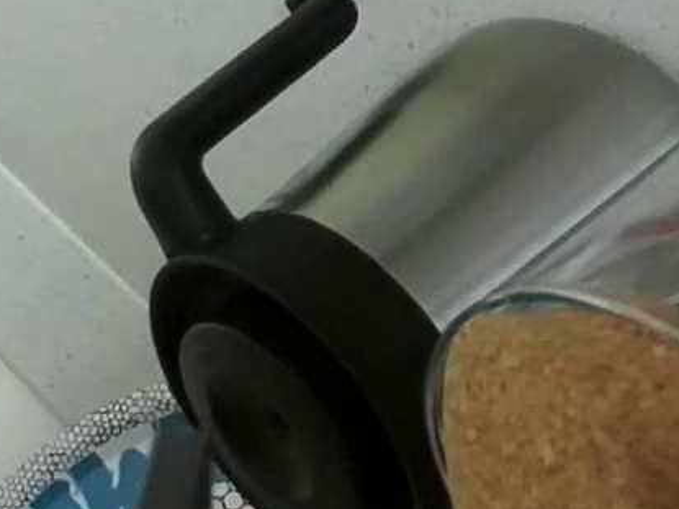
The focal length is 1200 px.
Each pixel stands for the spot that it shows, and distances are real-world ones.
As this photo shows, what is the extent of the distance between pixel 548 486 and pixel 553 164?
226 millimetres

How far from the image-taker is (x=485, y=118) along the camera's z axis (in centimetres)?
43.3

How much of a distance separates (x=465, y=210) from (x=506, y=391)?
188mm

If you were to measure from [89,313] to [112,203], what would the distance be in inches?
3.45

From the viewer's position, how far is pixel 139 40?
0.696m

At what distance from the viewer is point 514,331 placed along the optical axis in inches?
8.68

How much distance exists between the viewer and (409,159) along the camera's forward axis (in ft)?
1.383

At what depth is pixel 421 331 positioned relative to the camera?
364 millimetres

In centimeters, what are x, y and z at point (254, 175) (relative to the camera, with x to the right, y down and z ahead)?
(-4.9, -4.4, 68.5)

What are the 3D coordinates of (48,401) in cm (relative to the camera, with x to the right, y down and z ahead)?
(-20.4, 10.3, 82.6)

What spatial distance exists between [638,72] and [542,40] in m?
0.039

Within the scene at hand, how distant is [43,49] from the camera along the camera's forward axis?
0.788m

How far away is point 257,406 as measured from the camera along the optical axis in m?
0.402

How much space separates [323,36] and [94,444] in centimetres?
33.9

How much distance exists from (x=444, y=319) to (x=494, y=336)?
144mm

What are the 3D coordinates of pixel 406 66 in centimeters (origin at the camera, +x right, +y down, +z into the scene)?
(2.9, -8.2, 54.1)

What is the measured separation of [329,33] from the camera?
45.1 centimetres

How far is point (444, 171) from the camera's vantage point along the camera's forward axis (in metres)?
0.416
